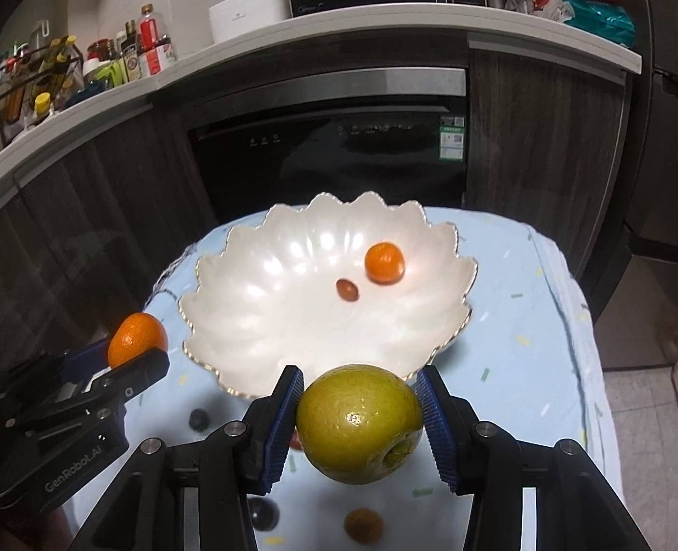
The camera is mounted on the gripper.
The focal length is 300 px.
Q1. how far away is point [324, 304] from the camera in this shot
A1. 318 mm.

Q2. What's the range from the camera to point [528, 230]?
A2. 349 mm.

Q3. So how far away from us is point [496, 257] in this picture?
A3. 333 mm.

Q4. Out of point [377, 536] and point [423, 175], which is closer in?
A4. Point [377, 536].

Q5. Is it point [570, 421] or point [348, 401] that's farther from the camera?
A5. Point [570, 421].

